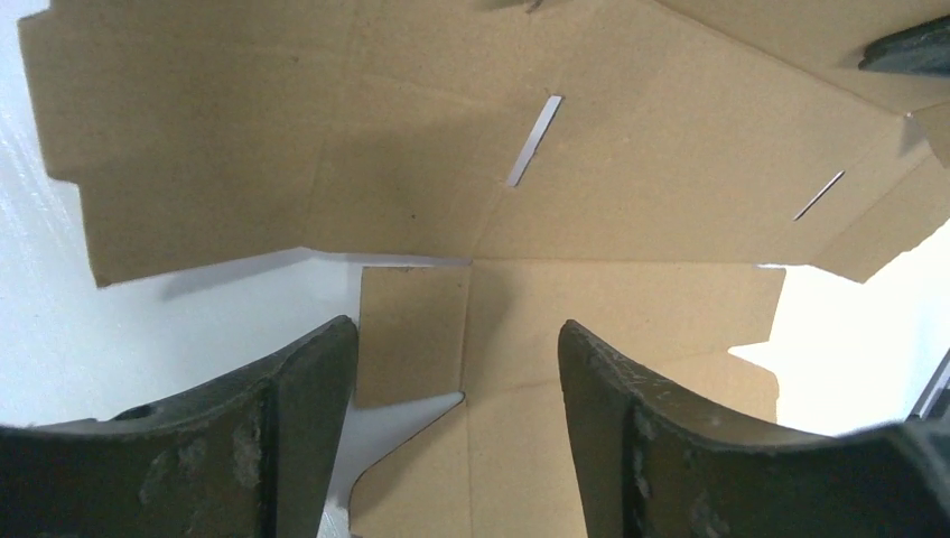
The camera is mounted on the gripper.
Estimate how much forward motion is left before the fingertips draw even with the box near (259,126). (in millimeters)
12 mm
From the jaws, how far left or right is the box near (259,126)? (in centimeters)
left: 4.2 cm
